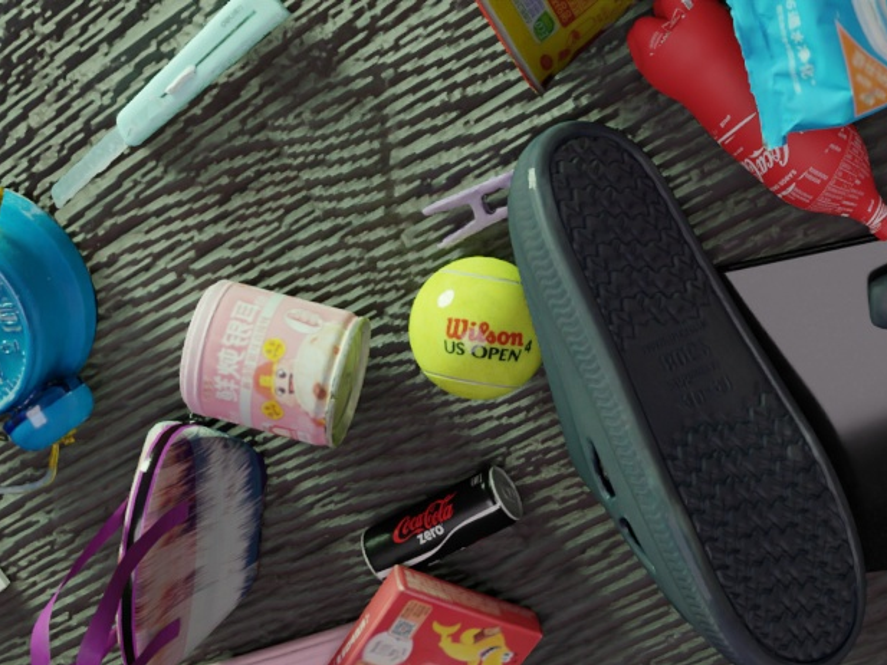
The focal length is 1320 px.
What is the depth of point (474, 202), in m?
0.61
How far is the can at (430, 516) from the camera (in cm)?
67.4
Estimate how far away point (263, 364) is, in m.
0.60
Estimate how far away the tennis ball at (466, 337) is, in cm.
61.0
